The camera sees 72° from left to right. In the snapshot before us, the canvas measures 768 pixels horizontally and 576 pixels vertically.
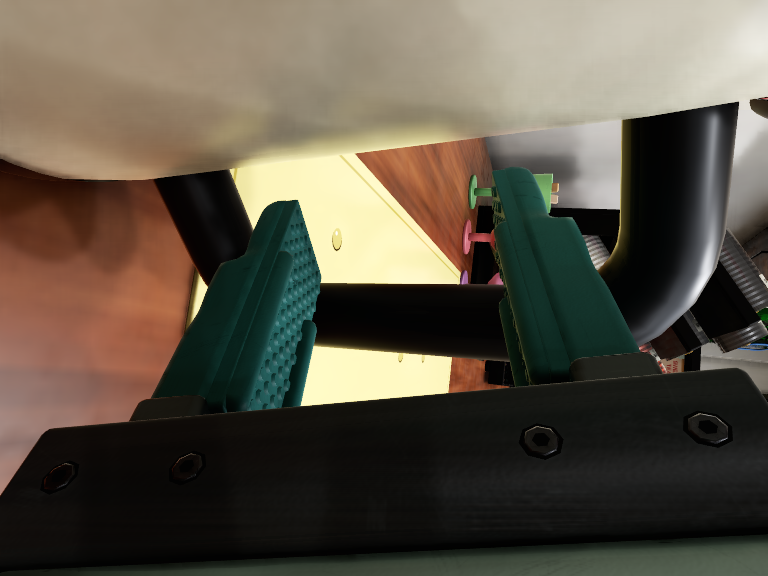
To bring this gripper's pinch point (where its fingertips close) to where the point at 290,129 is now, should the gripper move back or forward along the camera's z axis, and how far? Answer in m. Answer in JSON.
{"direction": "back", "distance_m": 0.039}

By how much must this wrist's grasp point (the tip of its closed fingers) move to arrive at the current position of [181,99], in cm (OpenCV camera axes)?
(-4.5, -2.0, -4.8)

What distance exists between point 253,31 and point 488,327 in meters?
0.10

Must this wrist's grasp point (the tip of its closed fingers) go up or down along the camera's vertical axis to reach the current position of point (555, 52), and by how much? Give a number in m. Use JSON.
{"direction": "up", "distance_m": 0.021}

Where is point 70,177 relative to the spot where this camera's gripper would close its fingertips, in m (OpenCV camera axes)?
(-0.097, -0.015, 0.002)

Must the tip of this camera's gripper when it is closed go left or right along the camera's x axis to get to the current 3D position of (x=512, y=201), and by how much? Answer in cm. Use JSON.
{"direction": "right", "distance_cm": 2.6}

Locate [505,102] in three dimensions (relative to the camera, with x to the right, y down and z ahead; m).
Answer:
(0.023, -0.036, 0.101)

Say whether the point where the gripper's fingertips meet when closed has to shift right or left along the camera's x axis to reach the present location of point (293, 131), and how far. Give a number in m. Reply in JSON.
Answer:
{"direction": "left", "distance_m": 0.024}

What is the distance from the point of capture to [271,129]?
0.11 m

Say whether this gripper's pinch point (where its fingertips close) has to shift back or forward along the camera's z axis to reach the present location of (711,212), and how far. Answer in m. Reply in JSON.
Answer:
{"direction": "back", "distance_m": 0.031}

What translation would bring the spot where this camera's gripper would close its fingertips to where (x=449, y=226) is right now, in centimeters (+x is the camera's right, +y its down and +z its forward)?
(9.1, -7.3, 61.8)

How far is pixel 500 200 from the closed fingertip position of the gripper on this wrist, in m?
0.04

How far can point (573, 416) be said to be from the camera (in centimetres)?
6.2

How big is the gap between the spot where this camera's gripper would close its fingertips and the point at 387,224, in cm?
32.9

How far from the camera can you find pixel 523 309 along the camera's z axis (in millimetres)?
94

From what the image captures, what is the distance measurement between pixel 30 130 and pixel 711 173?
153mm

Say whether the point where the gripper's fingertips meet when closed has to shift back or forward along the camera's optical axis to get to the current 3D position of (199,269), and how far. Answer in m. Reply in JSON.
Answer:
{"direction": "forward", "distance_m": 0.023}

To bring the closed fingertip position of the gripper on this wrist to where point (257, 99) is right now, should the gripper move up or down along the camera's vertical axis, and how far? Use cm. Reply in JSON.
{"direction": "up", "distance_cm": 1.9}

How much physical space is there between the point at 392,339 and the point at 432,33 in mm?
96

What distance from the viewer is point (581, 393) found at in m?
0.06
